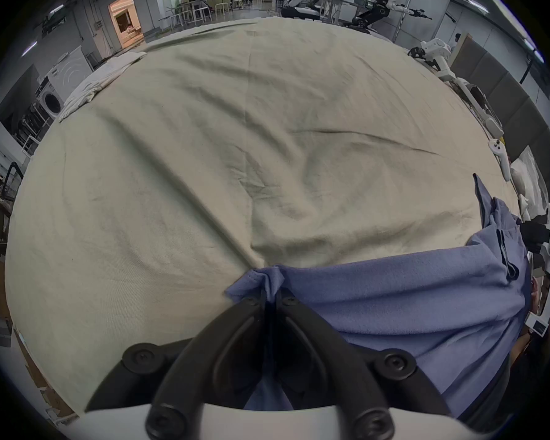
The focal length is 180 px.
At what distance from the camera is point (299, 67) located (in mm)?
169

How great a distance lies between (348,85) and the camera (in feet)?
0.531

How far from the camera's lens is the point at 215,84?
0.491ft

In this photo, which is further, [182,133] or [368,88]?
[368,88]

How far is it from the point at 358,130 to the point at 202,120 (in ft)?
0.469

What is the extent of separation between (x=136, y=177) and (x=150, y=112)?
8.8 centimetres

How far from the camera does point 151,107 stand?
13.6 cm

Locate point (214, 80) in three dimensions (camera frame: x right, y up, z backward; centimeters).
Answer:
(-7.1, 16.3, -15.3)

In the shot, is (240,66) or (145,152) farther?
(240,66)

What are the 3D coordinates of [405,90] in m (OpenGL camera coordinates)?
(0.218, 0.214, -0.182)

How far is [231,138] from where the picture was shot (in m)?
0.126

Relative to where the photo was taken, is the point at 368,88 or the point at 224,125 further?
the point at 368,88

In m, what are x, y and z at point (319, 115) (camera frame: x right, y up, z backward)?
(0.040, 0.094, -0.137)

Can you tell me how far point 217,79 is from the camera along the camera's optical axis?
0.154m

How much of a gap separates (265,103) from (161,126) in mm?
101

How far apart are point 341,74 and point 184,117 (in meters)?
0.207

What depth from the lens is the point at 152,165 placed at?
0.113m

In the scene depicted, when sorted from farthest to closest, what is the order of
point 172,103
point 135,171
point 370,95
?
point 370,95, point 172,103, point 135,171

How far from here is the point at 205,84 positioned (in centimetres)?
15.0

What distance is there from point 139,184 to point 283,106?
14.1 centimetres

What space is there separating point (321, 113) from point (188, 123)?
121 mm

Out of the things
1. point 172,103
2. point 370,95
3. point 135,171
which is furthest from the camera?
point 370,95

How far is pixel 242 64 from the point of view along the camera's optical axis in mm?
168
